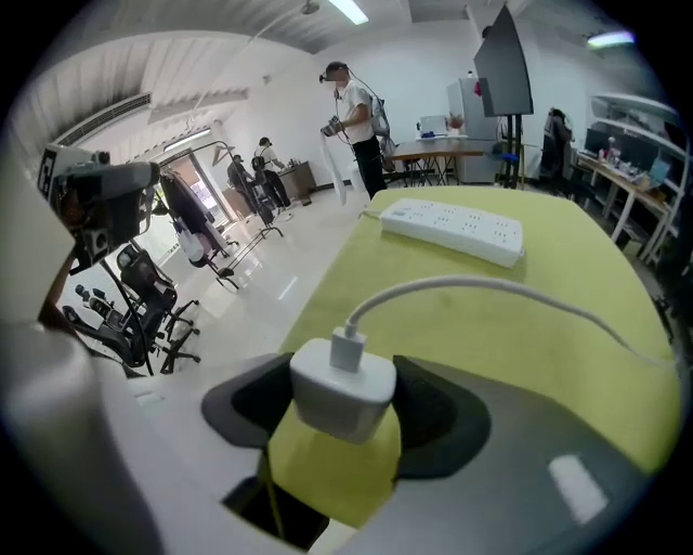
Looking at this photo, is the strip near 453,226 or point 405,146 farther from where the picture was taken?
point 405,146
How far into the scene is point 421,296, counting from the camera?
17.7 cm
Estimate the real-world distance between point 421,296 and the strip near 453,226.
11.3 cm
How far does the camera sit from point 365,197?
251.9 cm
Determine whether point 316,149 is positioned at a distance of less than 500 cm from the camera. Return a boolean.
true
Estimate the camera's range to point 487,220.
18.4 cm
